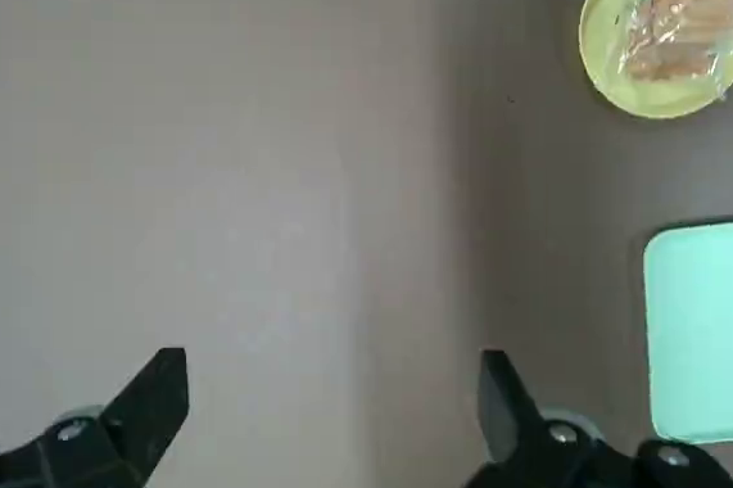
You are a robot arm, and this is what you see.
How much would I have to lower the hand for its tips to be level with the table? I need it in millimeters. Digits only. 429
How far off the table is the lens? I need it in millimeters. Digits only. 577
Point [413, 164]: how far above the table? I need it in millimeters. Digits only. 0
